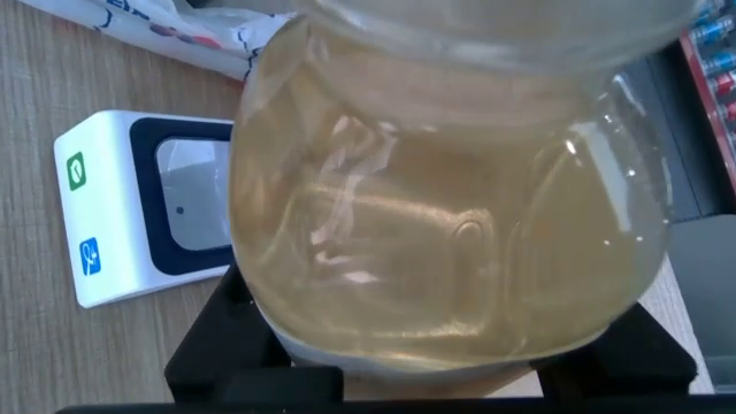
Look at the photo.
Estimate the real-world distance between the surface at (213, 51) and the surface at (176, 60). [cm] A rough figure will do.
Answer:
3 centimetres
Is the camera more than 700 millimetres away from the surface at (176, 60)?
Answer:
no
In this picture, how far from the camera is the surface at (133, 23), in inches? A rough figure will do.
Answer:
10 inches
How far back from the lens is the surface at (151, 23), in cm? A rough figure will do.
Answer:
25 centimetres
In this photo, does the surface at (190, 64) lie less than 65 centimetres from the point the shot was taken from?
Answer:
yes
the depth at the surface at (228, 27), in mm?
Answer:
285 millimetres
